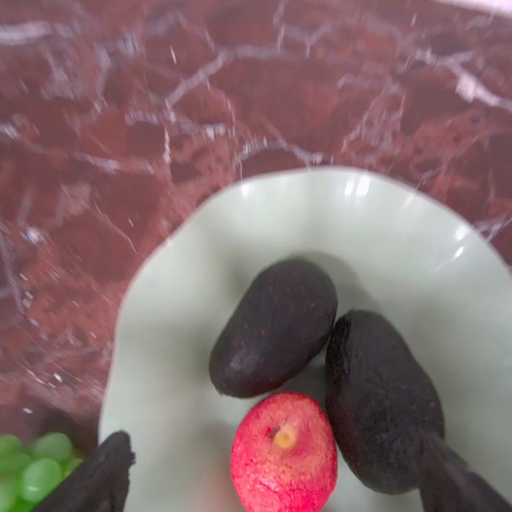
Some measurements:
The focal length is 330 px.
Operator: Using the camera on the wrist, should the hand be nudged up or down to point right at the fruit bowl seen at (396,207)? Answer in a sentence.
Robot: That's a move up.
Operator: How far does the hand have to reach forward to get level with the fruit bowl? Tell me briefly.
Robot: Roughly 12.8 centimeters ahead of the tips.
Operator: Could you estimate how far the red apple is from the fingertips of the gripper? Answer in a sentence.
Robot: It measures 8.0 centimeters.
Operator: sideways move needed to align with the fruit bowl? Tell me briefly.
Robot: Best guess: 8.0 centimeters right.
